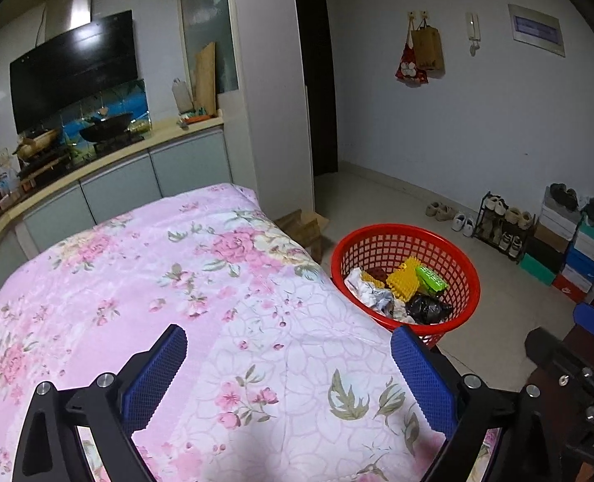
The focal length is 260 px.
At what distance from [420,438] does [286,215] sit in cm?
120.9

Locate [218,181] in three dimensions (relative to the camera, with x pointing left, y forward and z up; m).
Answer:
(0.406, 1.268, 0.315)

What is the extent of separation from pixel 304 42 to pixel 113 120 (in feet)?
5.55

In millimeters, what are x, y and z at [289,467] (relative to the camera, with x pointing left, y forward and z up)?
(3, 121, -151)

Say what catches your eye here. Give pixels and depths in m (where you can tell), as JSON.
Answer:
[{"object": "red mesh basket", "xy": [458, 263]}, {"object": "black bag", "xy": [428, 307], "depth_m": 0.329}, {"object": "kitchen counter", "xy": [80, 169], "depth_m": 0.785}, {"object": "pink floral quilt", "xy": [143, 281], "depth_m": 0.293}, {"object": "cardboard box", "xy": [305, 227], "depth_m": 1.214}]

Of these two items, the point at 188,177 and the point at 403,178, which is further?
the point at 403,178

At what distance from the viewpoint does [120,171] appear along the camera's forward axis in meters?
0.92

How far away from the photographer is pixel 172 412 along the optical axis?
0.506 ft

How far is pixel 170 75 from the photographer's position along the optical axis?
1.26m

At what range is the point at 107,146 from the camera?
1.02 metres

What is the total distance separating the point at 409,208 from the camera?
5.982ft

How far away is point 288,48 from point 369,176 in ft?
5.34

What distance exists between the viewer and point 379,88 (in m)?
1.78

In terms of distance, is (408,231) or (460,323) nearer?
(460,323)

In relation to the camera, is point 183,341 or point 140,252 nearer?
point 183,341

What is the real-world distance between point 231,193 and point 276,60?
0.77 meters

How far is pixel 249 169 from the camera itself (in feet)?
3.65

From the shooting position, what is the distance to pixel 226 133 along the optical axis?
115.0 centimetres
